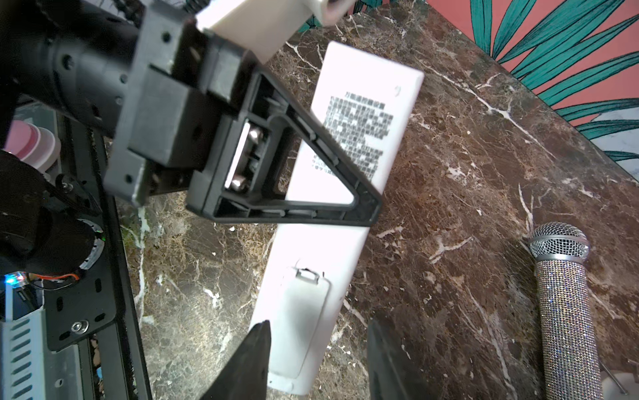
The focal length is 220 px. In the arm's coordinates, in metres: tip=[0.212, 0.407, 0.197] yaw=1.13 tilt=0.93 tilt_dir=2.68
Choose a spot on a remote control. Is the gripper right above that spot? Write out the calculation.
Remote control: at (318, 246)
Where the gripper would land: (313, 333)
Error right in the picture ~ 0.003 m
Error up in the picture ~ 0.039 m
Picture right, in the arm's axes = (cos(yaw), sin(yaw)) = (cos(1.13), sin(1.13)) = (0.427, 0.904)
Picture up, in the arm's axes = (-sin(yaw), cos(yaw)) = (-0.904, 0.427)
Move = error right * picture right + error up * picture up = 0.003 * (0.427, 0.904) + 0.039 * (-0.904, 0.427) = (-0.034, 0.019) m
Goal = tip + move = (0.212, 0.407) + (-0.034, 0.019) = (0.178, 0.426) m
Distance to move = sqrt((-0.034)**2 + 0.019**2) = 0.039 m
Lined up (within 0.02 m)? 0.039 >= 0.02, so no
